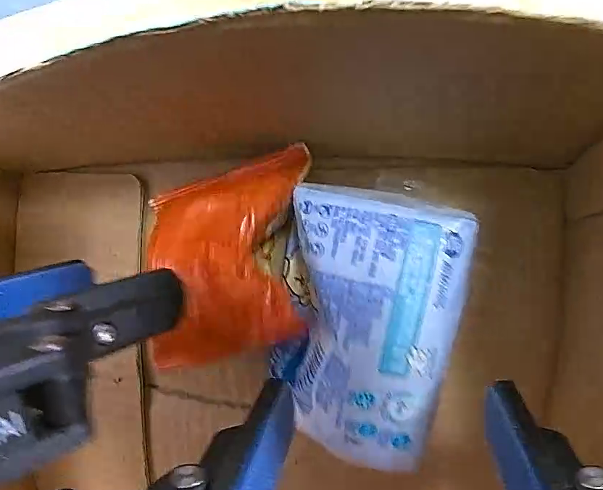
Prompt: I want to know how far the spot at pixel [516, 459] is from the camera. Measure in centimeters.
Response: about 7.9cm

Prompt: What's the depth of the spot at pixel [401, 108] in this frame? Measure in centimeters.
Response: about 12.7cm

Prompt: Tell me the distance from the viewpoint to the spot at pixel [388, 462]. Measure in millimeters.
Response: about 139mm

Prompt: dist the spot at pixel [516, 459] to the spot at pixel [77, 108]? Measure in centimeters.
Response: about 17.2cm

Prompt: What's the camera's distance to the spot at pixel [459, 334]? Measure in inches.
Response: about 6.6in

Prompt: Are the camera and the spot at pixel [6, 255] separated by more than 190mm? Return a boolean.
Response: true

